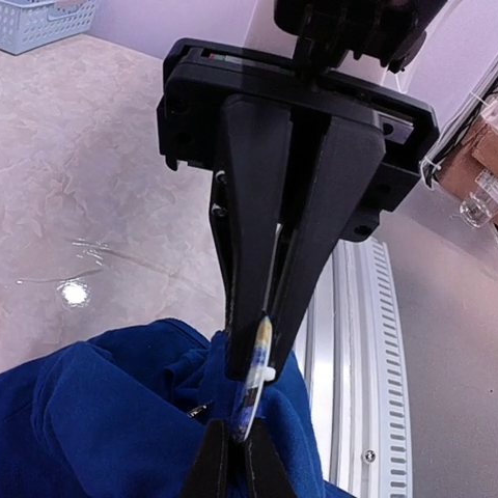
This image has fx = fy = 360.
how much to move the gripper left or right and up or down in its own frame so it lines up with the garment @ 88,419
It's 5.2 cm to the left and 2.2 cm down in the gripper's frame.

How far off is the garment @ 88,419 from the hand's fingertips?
5.9 cm away.

